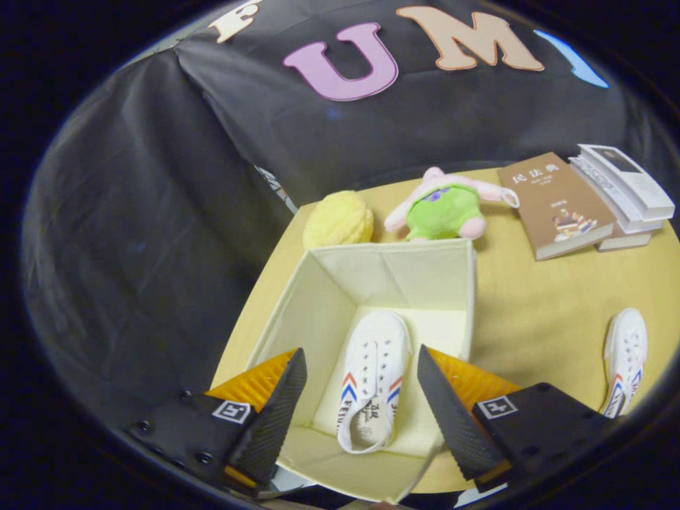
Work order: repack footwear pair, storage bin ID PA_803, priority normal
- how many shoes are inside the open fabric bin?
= just one
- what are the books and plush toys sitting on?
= a light wood-look tabletop
- How far is it from the spot at pixel (202,225) over to the spot located at (395,272), in millimetres?
= 616
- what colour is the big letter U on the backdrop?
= The letter U is purple.
- As seen in the photo, which lies farther from the camera: the spot at pixel (219,236) or the spot located at (395,272)?
= spot at pixel (219,236)
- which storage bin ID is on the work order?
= PA_803
